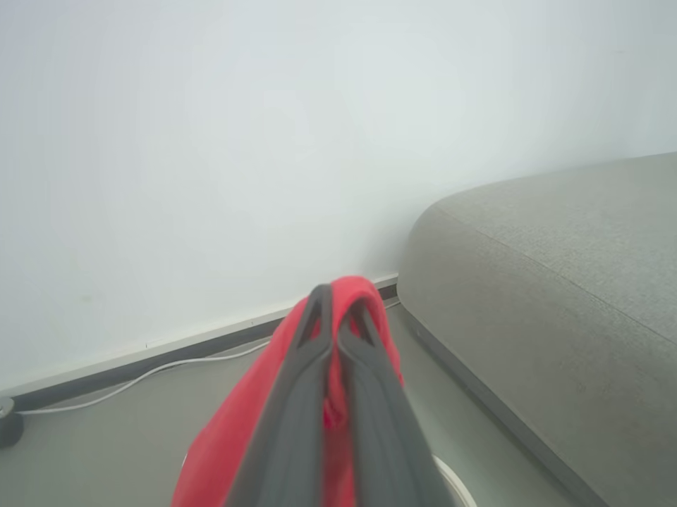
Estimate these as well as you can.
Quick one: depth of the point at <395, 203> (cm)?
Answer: 79.8 centimeters
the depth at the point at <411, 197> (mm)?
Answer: 811 millimeters
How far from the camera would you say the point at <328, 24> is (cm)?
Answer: 54.2 centimeters
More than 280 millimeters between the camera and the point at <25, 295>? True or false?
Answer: True
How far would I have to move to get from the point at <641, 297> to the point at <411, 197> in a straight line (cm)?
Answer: 49.7 centimeters
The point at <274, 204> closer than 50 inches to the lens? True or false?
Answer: True
